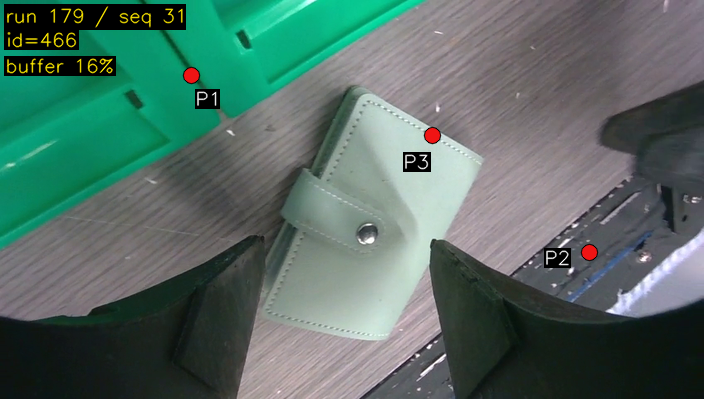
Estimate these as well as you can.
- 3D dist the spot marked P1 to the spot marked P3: 10.1 cm
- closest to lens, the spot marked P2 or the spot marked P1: the spot marked P1
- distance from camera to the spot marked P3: 15.4 cm
